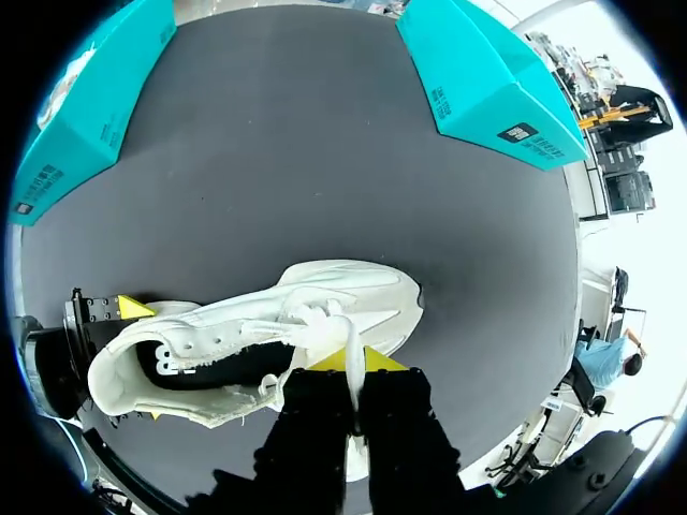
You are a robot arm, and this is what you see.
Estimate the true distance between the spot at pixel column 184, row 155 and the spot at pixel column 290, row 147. That's roughly 11.8 cm.
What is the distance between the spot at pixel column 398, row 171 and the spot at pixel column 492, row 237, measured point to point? About 17.2 cm.
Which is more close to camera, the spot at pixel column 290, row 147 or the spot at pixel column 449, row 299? Closer: the spot at pixel column 290, row 147
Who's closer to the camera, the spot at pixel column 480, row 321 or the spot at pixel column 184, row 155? That would be the spot at pixel column 184, row 155.
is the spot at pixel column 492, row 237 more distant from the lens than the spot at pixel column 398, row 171 yes
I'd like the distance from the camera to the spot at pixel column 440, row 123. Roughly 24.6 cm from the viewpoint.
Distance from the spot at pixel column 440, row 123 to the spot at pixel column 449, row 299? It comes to 23.3 cm.
